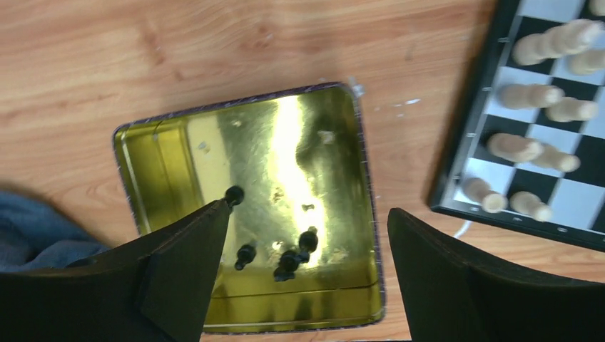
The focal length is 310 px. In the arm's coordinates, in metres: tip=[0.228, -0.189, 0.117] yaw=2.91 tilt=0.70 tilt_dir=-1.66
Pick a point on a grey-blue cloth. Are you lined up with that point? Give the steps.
Grey-blue cloth: pixel (45, 241)
Going straight down, the gripper lands at: (323, 174)
Error right in the picture ≈ -0.251 m
Error up in the picture ≈ -0.072 m
Picture right, in the arm's axes = (cos(yaw), sin(yaw)) = (cos(2.91), sin(2.91)) = (-0.973, 0.230)
Picture up, in the arm's axes = (-sin(yaw), cos(yaw)) = (-0.230, -0.973)
Move = error right × picture right + error up × picture up = -0.251 × (-0.973, 0.230) + (-0.072) × (-0.230, -0.973) = (0.261, 0.012) m
Target = tip + move = (0.228, -0.189) + (0.261, 0.012) = (0.489, -0.177) m
Length of the move = √(0.261² + 0.012²) = 0.261 m
Lined up (within 0.02 m)? 0.261 ≥ 0.02, so no
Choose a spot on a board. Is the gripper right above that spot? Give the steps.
Board: pixel (572, 192)
Going straight down, the gripper lands at: (323, 174)
Error right in the picture ≈ 0.176 m
Error up in the picture ≈ -0.002 m
Picture right, in the arm's axes = (cos(yaw), sin(yaw)) = (cos(2.91), sin(2.91)) = (-0.973, 0.230)
Picture up, in the arm's axes = (-sin(yaw), cos(yaw)) = (-0.230, -0.973)
Move = error right × picture right + error up × picture up = 0.176 × (-0.973, 0.230) + (-0.002) × (-0.230, -0.973) = (-0.171, 0.042) m
Target = tip + move = (0.228, -0.189) + (-0.171, 0.042) = (0.057, -0.147) m
Length of the move = √((-0.171)² + 0.042²) = 0.176 m
Lined up (within 0.02 m)? 0.176 ≥ 0.02, so no
